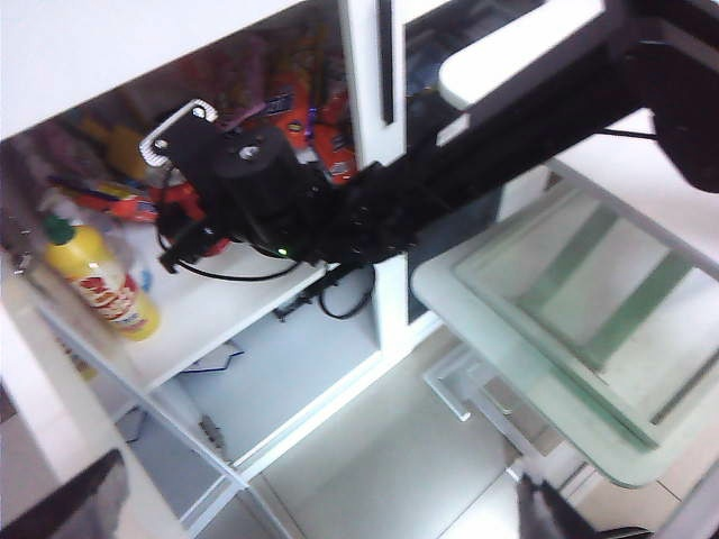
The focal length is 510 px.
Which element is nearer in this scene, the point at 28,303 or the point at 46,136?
the point at 28,303

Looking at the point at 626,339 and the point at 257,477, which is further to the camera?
the point at 257,477

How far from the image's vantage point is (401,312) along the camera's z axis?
1.048 meters

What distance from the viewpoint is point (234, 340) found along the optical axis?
1.187 meters

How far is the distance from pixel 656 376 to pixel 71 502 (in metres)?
0.823

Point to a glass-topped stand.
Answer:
(583, 326)

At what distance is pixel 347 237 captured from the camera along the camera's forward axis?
1.316 feet

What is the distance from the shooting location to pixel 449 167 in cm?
33.7

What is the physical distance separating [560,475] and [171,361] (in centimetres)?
79.4

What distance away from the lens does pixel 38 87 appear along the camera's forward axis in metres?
0.363

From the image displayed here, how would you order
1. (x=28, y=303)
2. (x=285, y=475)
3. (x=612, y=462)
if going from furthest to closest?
1. (x=285, y=475)
2. (x=612, y=462)
3. (x=28, y=303)

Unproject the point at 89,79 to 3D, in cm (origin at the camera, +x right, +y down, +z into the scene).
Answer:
(-20.9, -14.3, 38.3)

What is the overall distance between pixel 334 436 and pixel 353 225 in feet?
2.773

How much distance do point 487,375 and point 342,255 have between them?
857mm

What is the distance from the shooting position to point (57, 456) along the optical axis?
22.9 cm

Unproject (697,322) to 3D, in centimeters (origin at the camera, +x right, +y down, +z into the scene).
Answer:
(50.7, 8.0, 79.3)

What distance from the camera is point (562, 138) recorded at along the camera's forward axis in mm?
291

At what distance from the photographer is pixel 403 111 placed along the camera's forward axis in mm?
640
